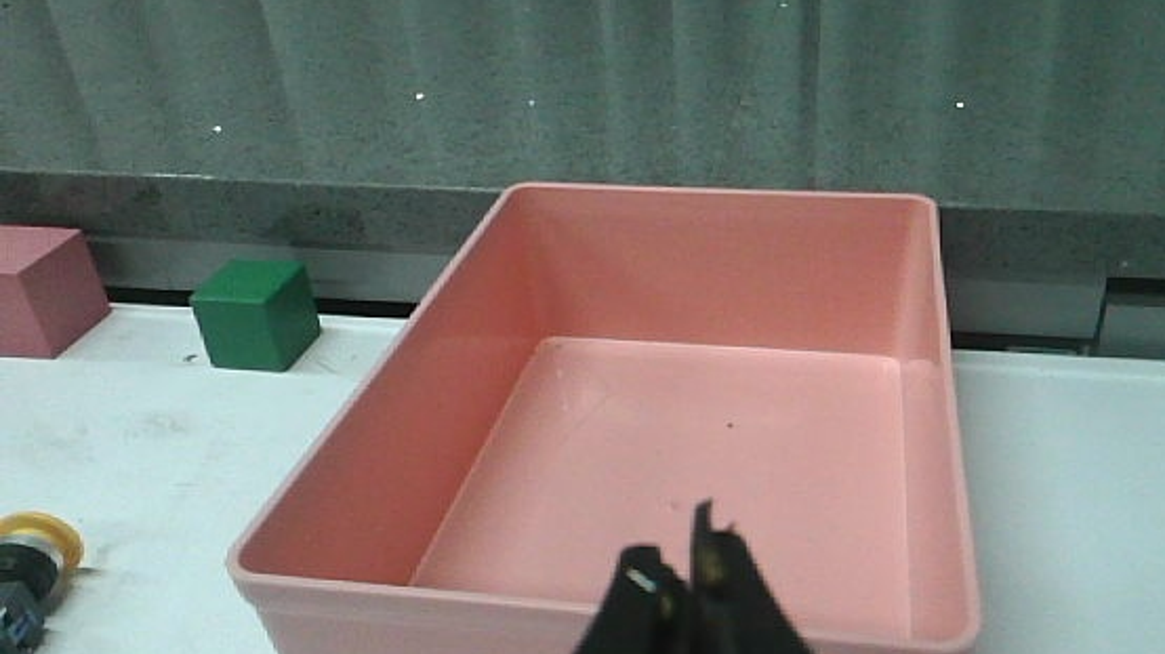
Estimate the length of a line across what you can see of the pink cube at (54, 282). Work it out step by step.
True size ≈ 8.1 cm
Edges: (54, 228), (54, 356)
Apparent size = 356 - 228 = 128 px
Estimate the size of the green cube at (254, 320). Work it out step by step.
True size ≈ 6.5 cm
Edges: (253, 368), (257, 261)
Apparent size = √((257 - 253)² + (368 - 261)²) = 107 px
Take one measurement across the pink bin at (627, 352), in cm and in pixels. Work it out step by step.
True size ≈ 23.9 cm
Edges: (287, 483), (960, 471)
Apparent size = √((960 - 287)² + (483 - 471)²) = 673 px
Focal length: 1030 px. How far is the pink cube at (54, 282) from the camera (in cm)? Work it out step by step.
Depth = focal length · true size / apparent size = 1030 · 8.1 / 128 = 65.2 cm
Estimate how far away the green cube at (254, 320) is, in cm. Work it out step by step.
Depth = focal length · true size / apparent size = 1030 · 6.5 / 107 = 62.6 cm
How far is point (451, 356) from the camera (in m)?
0.498
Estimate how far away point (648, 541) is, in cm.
47.8
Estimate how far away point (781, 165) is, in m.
0.627
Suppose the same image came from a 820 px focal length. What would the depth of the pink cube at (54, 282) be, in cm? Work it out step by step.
Depth = focal length · true size / apparent size = 820 · 8.1 / 128 = 51.9 cm
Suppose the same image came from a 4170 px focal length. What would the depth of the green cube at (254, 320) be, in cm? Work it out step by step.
Depth = focal length · true size / apparent size = 4170 · 6.5 / 107 = 253.3 cm
